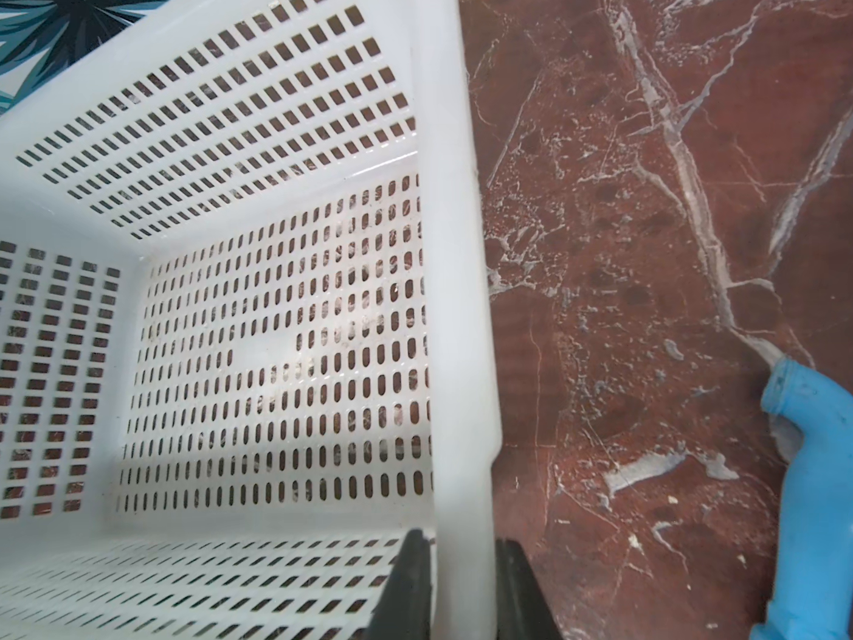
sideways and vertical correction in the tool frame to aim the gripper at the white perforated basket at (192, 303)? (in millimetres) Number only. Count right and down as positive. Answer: (-197, 28)
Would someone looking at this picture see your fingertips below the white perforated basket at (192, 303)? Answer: yes
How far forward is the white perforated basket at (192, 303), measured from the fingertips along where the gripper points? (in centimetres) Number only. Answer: 20.1
